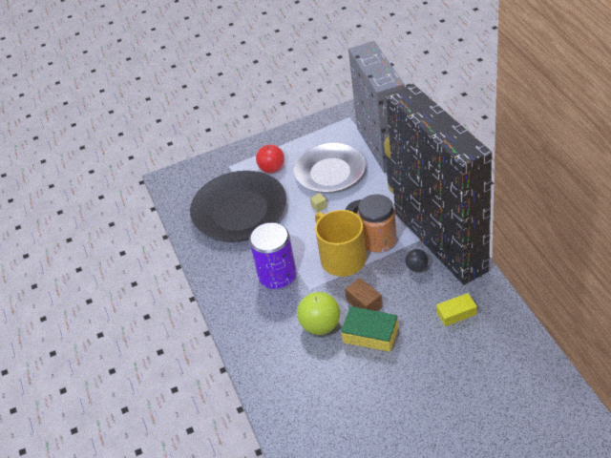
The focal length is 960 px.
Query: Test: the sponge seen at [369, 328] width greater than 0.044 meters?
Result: Yep
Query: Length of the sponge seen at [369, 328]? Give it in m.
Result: About 0.09 meters
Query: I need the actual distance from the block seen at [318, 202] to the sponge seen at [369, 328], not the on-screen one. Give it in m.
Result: About 0.34 meters
